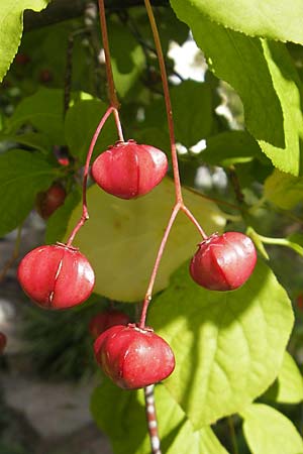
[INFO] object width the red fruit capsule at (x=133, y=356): 1.3 centimeters.
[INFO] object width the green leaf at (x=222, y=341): 2.6 centimeters.
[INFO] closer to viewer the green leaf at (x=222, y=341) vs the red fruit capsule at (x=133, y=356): The red fruit capsule.
